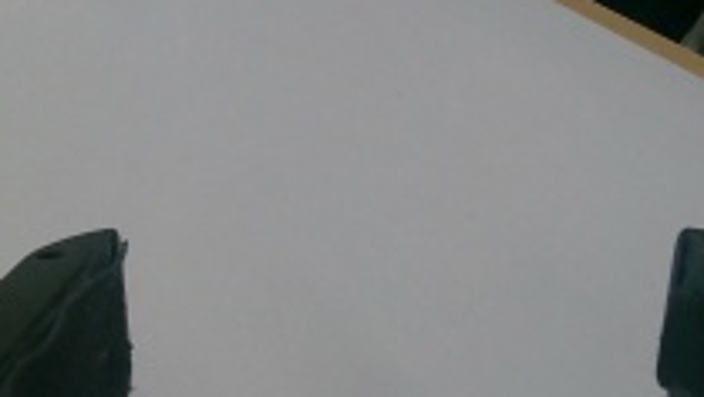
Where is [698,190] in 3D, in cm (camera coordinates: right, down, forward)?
(14.4, -0.3, 30.8)

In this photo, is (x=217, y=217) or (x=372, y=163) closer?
(x=217, y=217)

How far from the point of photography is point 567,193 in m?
0.28

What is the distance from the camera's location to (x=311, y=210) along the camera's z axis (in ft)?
0.75

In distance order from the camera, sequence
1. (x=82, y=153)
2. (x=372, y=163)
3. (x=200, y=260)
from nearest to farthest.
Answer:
(x=200, y=260) < (x=82, y=153) < (x=372, y=163)

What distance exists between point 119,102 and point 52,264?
0.17 meters

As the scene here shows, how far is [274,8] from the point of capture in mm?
331

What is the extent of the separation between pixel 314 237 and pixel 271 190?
0.076 feet

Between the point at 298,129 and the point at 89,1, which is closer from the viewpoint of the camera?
the point at 298,129

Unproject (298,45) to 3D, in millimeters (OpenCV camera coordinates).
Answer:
(-23, -64, 311)

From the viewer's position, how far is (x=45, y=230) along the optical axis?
19.3 cm

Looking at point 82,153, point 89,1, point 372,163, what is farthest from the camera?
point 89,1

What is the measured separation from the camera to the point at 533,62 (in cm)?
36.3

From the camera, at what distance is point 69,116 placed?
0.763ft

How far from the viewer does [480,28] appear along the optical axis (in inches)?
14.83

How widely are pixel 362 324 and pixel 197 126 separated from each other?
0.09 meters

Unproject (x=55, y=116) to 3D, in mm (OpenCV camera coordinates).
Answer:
(-95, -26, 231)

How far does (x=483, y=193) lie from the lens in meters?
0.26

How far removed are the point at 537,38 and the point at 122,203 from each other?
254 millimetres

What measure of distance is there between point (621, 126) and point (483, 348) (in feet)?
0.56

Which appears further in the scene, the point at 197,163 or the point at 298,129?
the point at 298,129

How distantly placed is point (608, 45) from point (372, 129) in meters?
0.20

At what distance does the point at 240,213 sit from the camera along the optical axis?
22.0 cm
